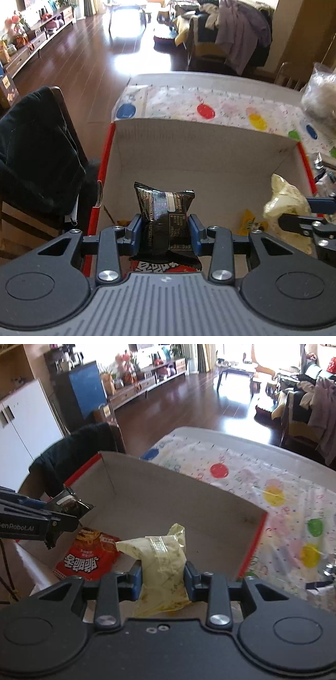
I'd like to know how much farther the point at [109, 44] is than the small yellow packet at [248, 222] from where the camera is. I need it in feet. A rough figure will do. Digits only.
6

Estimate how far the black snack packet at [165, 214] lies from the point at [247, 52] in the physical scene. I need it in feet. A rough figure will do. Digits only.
6

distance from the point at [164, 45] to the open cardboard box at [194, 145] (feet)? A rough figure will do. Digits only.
8

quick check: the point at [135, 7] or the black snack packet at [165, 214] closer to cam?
black snack packet at [165, 214]

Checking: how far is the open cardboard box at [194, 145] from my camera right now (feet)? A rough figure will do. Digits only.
1

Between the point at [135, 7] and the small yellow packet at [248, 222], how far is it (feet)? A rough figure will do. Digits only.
11

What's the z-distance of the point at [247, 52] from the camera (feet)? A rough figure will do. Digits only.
5

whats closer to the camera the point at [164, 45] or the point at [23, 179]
point at [23, 179]

